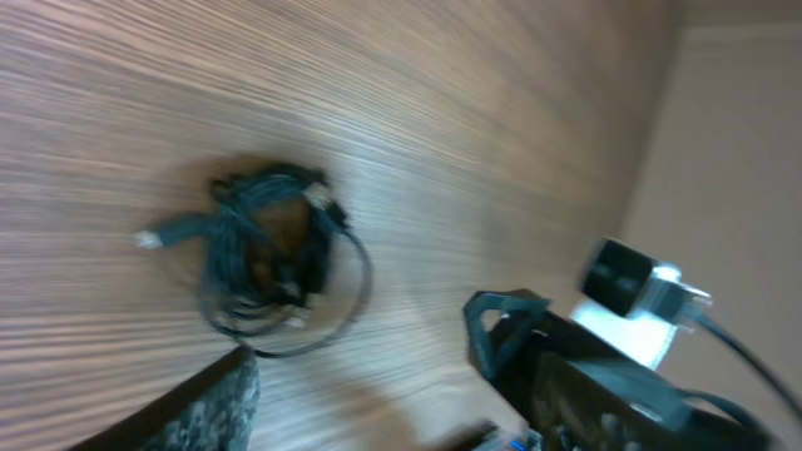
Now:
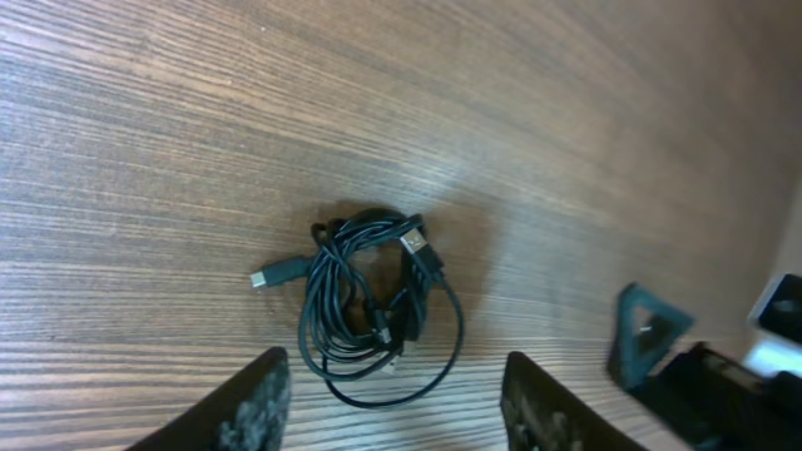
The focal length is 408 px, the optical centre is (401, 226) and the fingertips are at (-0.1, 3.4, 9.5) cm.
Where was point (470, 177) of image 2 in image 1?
[372, 130]
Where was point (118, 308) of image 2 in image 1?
out of view
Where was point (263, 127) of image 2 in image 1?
[143, 69]
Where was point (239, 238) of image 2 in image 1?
[121, 195]
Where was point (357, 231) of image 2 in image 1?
[257, 185]
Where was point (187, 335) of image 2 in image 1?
[64, 303]
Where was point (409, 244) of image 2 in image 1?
[311, 198]
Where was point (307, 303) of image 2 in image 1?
[207, 263]
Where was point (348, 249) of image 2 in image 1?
[250, 205]
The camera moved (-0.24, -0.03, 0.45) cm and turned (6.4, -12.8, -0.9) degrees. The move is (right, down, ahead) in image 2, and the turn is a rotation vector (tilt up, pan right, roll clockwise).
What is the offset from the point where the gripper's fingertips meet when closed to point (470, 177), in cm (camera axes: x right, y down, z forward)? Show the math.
Match in image 1: (372, 130)
Lens distortion: small
Corrected for the turn = (372, 130) rotated by (-6.4, 12.8, 0.9) degrees = (465, 177)
Disparity in x = 465 - 470 = -5 px, too small to triangulate
Depth ≈ 29.8 cm
Right of the camera = (x - centre x) * depth / focal length = (470 - 401) * 29.8 / 408 = 5.0 cm
Down from the camera = (y - centre y) * depth / focal length = (177 - 226) * 29.8 / 408 = -3.6 cm
From the fingertips = (right, down, depth) - fingertips = (5.0, -3.6, 29.8) - (-0.1, 3.4, 9.5) = (5.1, -7.0, 20.3) cm
Between the fingers? no
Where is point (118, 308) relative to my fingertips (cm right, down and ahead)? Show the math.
Match in image 1: out of view, so can't triangulate
Depth ≈ 19.5 cm
Right of the camera ≈ -13.7 cm
Down from the camera ≈ 4.0 cm
From the fingertips = (right, down, depth) - fingertips = (-13.7, 4.0, 19.5) - (-0.1, 3.4, 9.5) = (-13.6, 0.6, 10.0) cm
Between the fingers? no
